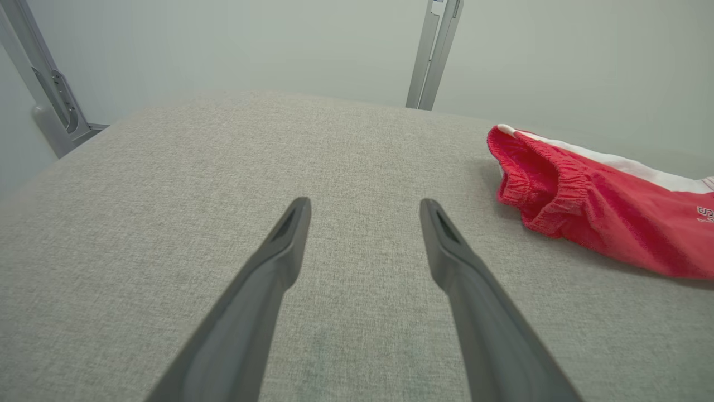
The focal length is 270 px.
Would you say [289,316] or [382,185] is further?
[382,185]

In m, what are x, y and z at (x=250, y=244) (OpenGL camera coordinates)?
(-0.075, -0.037, -0.192)

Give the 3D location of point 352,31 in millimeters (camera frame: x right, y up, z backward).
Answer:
(-9, 374, -626)

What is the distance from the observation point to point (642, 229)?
0.192 meters

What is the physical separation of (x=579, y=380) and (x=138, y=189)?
1.123ft

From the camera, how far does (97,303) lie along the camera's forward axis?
155 millimetres

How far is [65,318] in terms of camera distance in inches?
5.79

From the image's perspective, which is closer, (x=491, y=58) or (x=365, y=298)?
(x=365, y=298)

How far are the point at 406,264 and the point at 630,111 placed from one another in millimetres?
891

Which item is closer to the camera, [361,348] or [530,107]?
[361,348]

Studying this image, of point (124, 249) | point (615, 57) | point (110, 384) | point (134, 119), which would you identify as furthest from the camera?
point (615, 57)

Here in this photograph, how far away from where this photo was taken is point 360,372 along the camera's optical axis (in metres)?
0.145

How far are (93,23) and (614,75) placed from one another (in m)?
1.304

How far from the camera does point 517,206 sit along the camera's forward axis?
0.236m

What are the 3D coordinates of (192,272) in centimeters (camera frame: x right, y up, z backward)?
(-10.6, -5.2, -17.4)

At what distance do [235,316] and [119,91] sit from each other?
1.008 m

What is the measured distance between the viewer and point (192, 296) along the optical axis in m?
0.164

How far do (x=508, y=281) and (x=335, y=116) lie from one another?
0.268 meters

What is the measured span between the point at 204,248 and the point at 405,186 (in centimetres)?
17.2

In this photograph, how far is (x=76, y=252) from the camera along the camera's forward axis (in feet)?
0.582

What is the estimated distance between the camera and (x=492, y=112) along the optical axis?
720mm

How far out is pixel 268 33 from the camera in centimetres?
64.1

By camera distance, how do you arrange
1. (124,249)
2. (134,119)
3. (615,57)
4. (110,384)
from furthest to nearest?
(615,57)
(134,119)
(124,249)
(110,384)
